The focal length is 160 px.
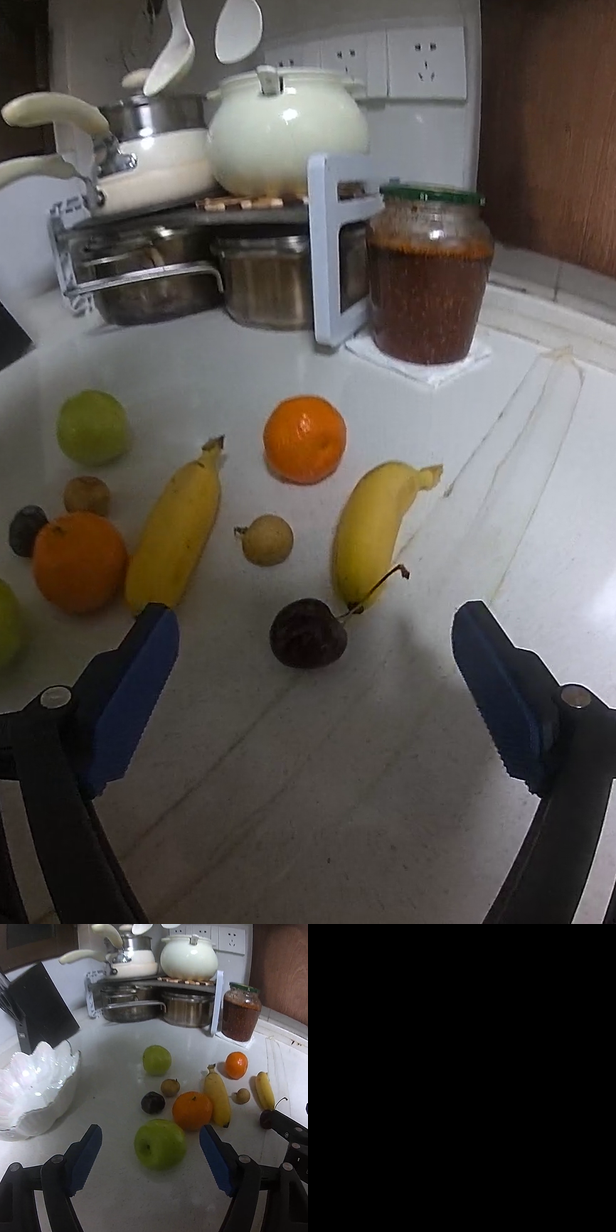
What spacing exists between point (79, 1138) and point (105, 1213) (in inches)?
3.89

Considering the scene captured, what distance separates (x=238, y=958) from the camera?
34.7cm

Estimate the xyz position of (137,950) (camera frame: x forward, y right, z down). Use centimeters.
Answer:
(35.0, -4.3, -35.3)

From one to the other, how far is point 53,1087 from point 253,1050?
43.9 cm

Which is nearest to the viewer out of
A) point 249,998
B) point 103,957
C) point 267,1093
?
point 267,1093

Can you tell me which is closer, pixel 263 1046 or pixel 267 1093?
pixel 267 1093

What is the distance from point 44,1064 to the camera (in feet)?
0.808

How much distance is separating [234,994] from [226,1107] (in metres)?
0.284

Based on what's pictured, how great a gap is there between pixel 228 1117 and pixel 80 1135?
18.5 centimetres

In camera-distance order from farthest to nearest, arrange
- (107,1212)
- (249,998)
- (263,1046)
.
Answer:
(263,1046)
(249,998)
(107,1212)

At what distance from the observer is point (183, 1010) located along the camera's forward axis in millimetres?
397

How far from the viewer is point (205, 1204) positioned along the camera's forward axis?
0.118 metres

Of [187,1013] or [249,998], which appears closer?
[249,998]

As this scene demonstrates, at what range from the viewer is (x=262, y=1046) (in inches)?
14.43

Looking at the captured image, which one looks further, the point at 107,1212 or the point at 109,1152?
the point at 109,1152

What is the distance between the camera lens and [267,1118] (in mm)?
172

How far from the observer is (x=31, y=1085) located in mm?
237

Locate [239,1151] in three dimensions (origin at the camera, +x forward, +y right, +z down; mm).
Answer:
(161, 102, 87)

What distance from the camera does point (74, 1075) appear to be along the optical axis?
0.188 meters

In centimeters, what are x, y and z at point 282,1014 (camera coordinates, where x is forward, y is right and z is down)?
(36.8, 41.0, -20.7)

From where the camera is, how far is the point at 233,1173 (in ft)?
0.204

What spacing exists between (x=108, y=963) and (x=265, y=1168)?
510 mm

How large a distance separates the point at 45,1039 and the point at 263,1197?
50.1 centimetres
